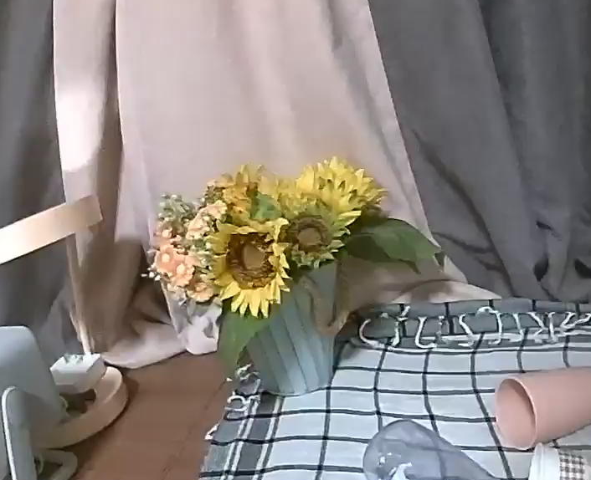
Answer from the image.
Depth of the point at (x=244, y=97) from the viewer in inches? Round it. Answer in JSON.

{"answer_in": 27}

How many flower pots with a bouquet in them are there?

Just one

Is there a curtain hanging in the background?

Yes, there is

camera to the sunflower vase at (x=290, y=350) distance pls
[inches] Round it. Answer in JSON.

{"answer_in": 24}

Estimate depth: the point at (x=380, y=56). [inches] Round it. Answer in JSON.

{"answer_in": 27}

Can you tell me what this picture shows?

A bluish bucket-like pot of sunflowers and small orange flowers stands at the edge of a checked cloth, with a pink cup lying on its side nearby and pink and grey curtains behind.

